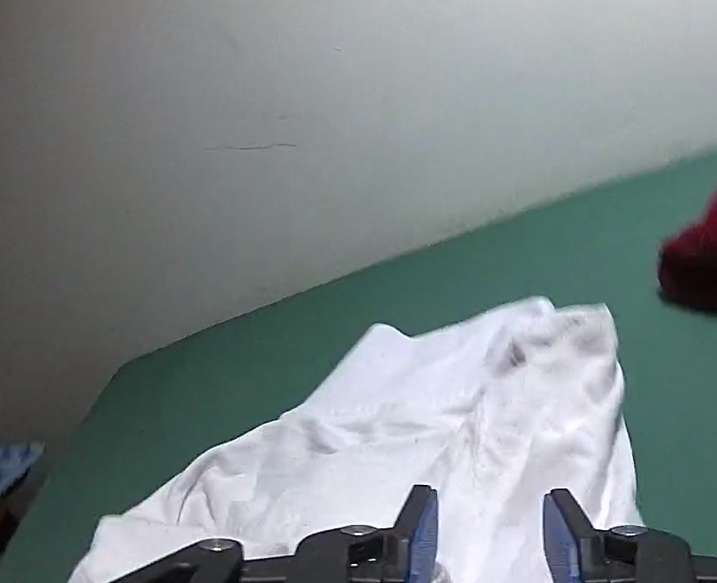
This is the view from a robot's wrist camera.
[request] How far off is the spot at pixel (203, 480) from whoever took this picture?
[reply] It's roughly 0.363 metres from the lens.
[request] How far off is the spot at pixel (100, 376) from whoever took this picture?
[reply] It's roughly 0.722 metres from the lens.
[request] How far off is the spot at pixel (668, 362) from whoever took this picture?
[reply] It's roughly 0.291 metres from the lens.
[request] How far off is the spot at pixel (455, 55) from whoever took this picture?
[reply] It's roughly 0.494 metres from the lens.
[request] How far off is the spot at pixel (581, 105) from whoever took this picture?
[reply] It's roughly 0.492 metres from the lens.
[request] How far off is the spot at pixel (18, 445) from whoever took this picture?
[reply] It's roughly 0.654 metres from the lens.
